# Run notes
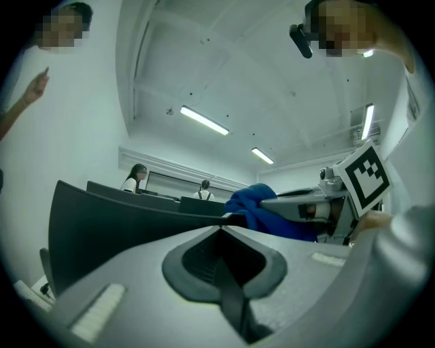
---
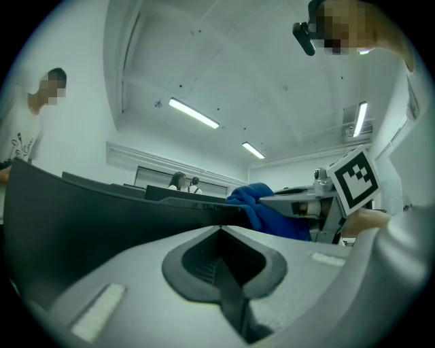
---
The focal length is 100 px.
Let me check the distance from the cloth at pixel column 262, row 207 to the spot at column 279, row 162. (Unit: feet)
13.9 ft
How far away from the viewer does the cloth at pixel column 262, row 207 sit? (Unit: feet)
0.5 ft
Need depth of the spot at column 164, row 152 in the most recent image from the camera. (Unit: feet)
9.2 ft
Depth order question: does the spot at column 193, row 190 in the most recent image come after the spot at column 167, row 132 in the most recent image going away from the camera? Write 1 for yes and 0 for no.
0
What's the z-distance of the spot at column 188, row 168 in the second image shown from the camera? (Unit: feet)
9.8 ft
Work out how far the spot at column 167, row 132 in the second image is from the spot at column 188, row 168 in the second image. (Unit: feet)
4.3 ft
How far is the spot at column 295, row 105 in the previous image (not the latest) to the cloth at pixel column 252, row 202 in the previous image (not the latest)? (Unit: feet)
9.6 ft
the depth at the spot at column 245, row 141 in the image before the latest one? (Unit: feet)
11.1 ft
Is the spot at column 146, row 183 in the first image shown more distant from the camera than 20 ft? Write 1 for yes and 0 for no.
0
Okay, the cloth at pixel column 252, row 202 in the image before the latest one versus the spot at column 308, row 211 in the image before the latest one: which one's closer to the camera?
the spot at column 308, row 211 in the image before the latest one
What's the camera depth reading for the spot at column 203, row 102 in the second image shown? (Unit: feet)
7.4 ft
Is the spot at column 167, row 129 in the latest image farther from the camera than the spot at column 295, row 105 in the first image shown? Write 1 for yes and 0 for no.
1
